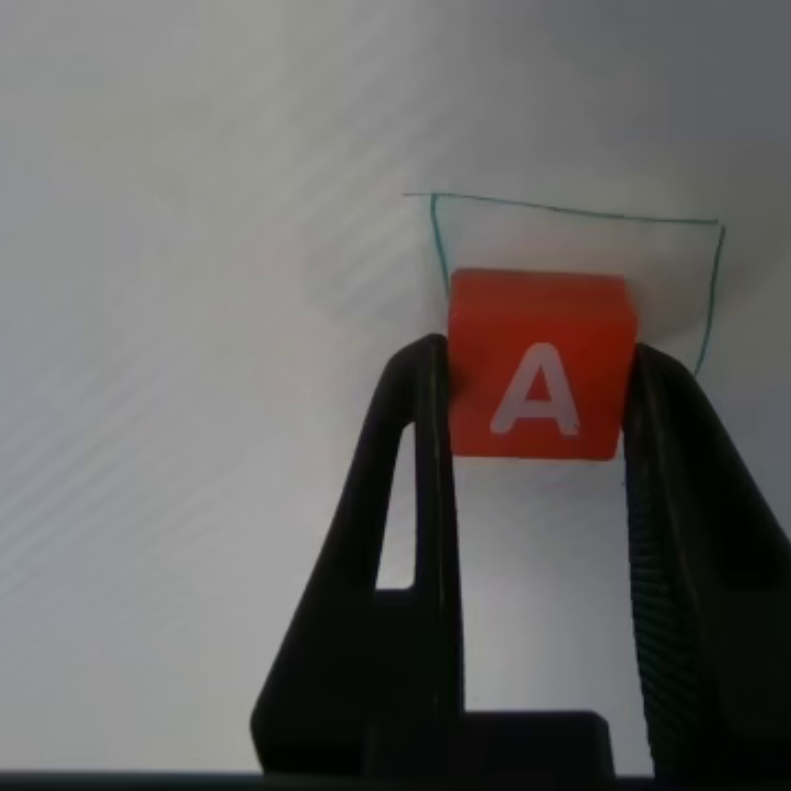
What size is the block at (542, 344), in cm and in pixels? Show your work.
Actual span ≈ 3.2 cm
Endpoints: (542, 273), (542, 458)
Apparent span = 458 − 273 = 185 px
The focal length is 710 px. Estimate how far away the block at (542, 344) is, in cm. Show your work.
Depth = focal length × actual span ÷ apparent span = 710 × 3.2 ÷ 185 = 12.3 cm
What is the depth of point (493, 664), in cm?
18.0
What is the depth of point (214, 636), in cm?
18.0
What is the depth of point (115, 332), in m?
0.134
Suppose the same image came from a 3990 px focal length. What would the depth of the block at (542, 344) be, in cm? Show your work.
Depth = focal length × actual span ÷ apparent span = 3990 × 3.2 ÷ 185 = 69.0 cm
